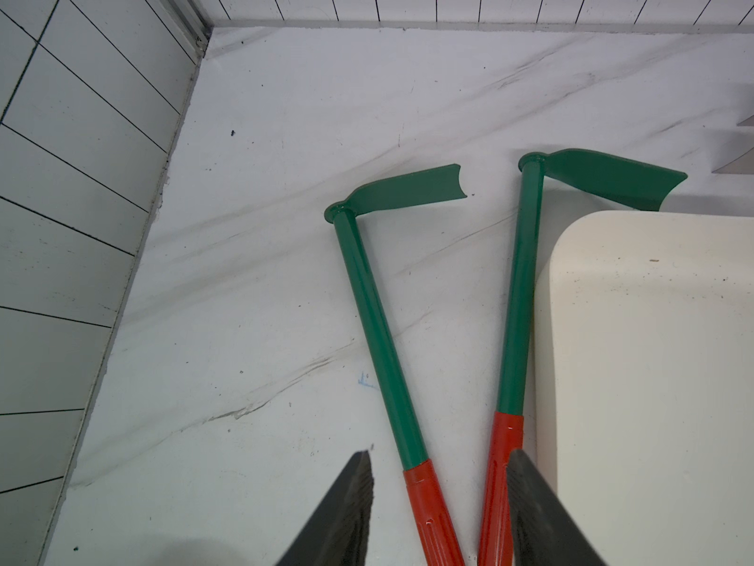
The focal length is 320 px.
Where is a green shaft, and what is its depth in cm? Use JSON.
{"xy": [397, 399], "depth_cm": 25.9}
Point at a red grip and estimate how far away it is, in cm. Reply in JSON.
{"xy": [507, 437], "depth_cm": 24.8}
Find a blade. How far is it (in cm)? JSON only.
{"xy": [635, 183], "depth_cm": 29.0}
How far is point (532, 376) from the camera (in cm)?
27.4
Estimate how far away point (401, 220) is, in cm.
32.3
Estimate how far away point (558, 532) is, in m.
0.064
